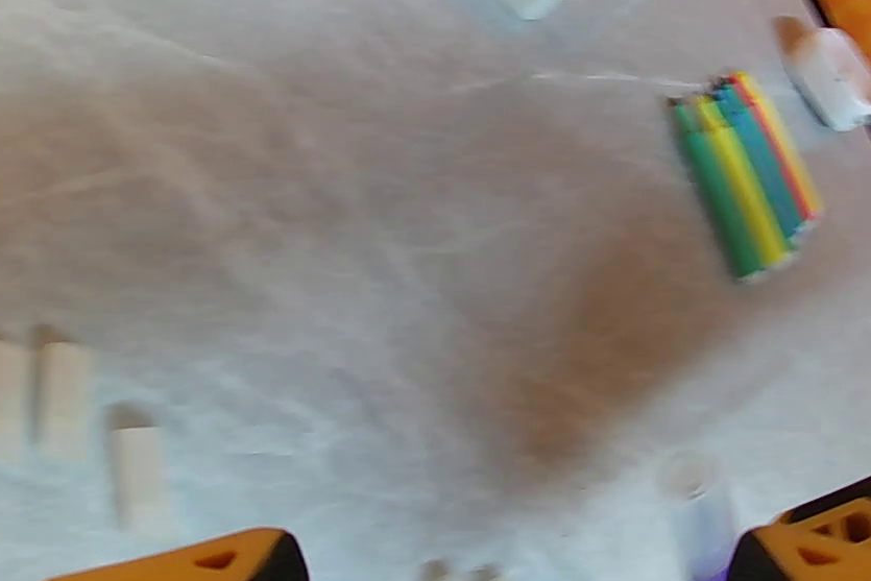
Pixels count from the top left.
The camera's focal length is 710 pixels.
Query: Measure the sideways offset of the wooden block @ (66, 366) from the jaws. I need it in inches. Reply in plain English.
Result: That's 5.1 inches left.
Query: Along the gripper's forward direction, how far do the fingertips have left to the wooden block @ (66, 366) in inches? Reply in plain English.
Result: 3.4 inches.
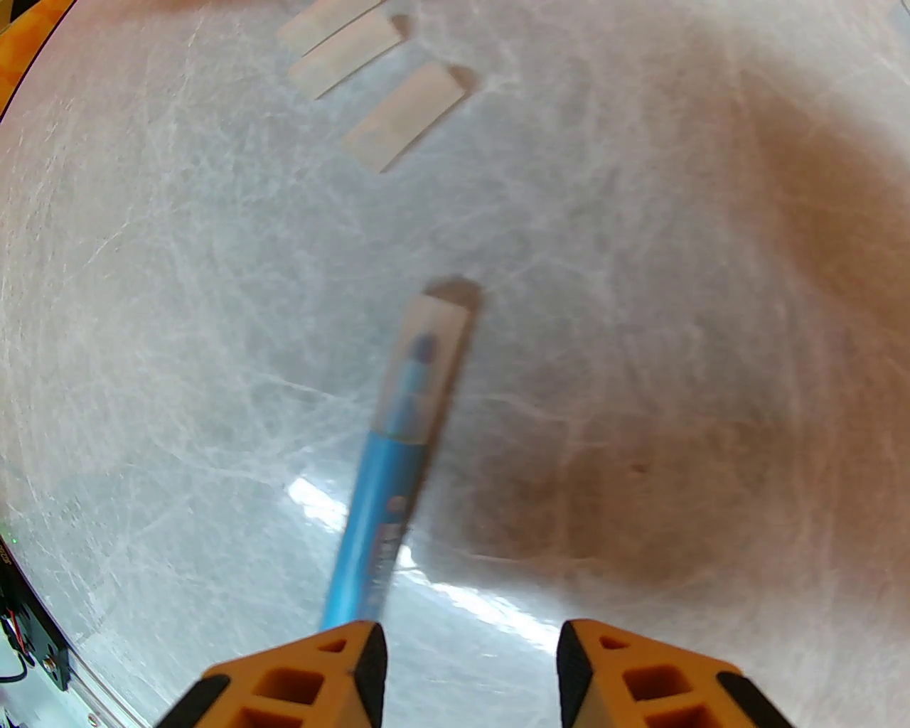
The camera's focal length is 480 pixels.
Query: Measure the sideways offset of the blue pen from the jaws. I need it in inches. Reply in plain English.
Result: That's 0.7 inches left.
Query: Along the gripper's forward direction, how far do the fingertips have left to the blue pen in inches? Reply in plain English.
Result: 1.6 inches.
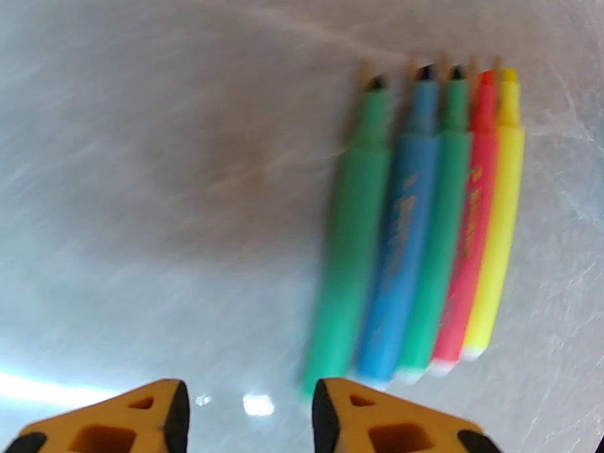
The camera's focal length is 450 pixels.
Query: Measure the sideways offset of the yellow pen @ (510, 134) from the jaws. I need it in inches. Reply in plain English.
Result: That's 4.1 inches right.
Query: Along the gripper's forward direction, how far do the fingertips have left to the green pen @ (363, 171) in inches? Reply in plain English.
Result: 2.6 inches.
